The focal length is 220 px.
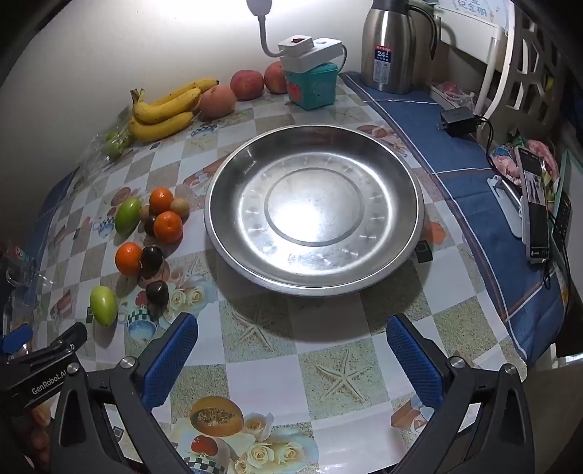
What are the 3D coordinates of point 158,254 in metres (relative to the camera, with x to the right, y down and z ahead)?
(-0.152, 0.004, 0.227)

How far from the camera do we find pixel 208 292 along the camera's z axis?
0.213 m

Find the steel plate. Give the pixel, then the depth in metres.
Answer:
[313,208], 0.245 metres

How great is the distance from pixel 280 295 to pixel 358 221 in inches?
4.47

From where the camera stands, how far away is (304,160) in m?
0.280

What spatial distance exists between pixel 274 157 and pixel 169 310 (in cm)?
23.0

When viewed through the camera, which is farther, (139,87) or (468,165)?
(139,87)

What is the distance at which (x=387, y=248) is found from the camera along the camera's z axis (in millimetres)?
204

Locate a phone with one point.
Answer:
(533, 204)

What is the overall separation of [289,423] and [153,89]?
0.668 meters

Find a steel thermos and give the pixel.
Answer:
[391,45]

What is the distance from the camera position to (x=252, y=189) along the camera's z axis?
10.47 inches

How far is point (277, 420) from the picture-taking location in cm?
14.7

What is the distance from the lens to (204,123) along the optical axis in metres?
0.370

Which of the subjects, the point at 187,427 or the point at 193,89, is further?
the point at 193,89

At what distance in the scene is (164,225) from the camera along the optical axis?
22.3 centimetres

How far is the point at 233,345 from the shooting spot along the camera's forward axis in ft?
0.611

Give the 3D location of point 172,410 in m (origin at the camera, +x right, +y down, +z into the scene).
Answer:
(-0.115, 0.156, 0.154)

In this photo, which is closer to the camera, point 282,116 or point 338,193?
point 338,193

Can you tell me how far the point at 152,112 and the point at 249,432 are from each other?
0.534 m
